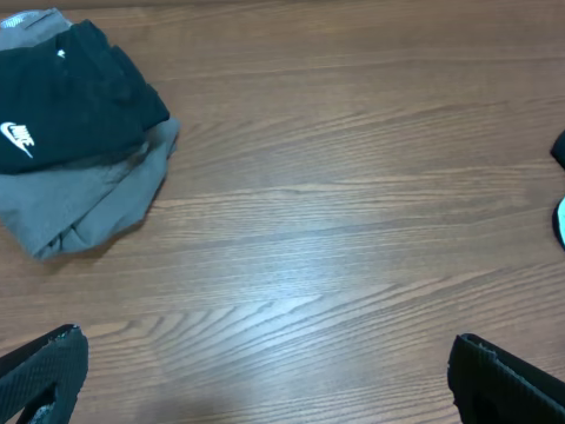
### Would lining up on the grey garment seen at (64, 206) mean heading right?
No

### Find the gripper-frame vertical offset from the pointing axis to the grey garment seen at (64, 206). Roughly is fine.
Down: 113 millimetres

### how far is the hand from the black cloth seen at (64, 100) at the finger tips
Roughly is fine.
446 millimetres

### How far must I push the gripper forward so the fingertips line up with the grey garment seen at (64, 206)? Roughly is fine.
323 millimetres

